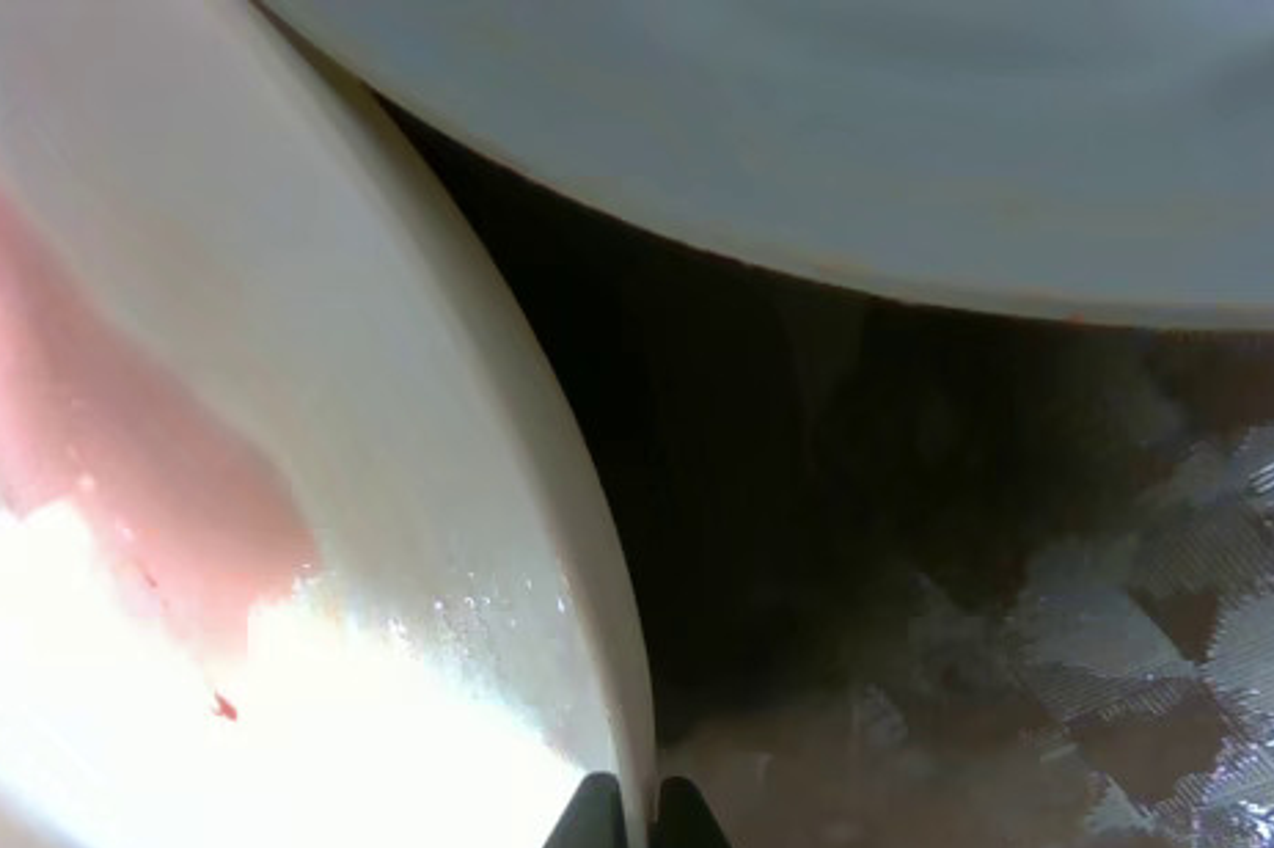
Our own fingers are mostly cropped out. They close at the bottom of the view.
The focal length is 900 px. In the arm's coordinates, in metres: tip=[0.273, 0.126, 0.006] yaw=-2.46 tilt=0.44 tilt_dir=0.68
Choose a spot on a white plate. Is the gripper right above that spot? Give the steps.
White plate: at (169, 841)
Going straight down, the gripper lands at: (689, 735)
Error right in the picture: about -0.096 m
Error up in the picture: about -0.052 m
Picture right, in the arm's axes = (cos(yaw), sin(yaw)) = (cos(-2.46), sin(-2.46)) = (-0.777, -0.630)
Picture up, in the arm's axes = (-sin(yaw), cos(yaw)) = (0.630, -0.777)
Move = error right * picture right + error up * picture up = -0.096 * (-0.777, -0.630) + (-0.052) * (0.630, -0.777) = (0.042, 0.101) m
New position = tip + move = (0.273, 0.126) + (0.042, 0.101) = (0.315, 0.227) m
Distance to move = sqrt(0.042^2 + 0.101^2) = 0.109 m
Lined up (within 0.02 m)? 0.109 >= 0.02, so no
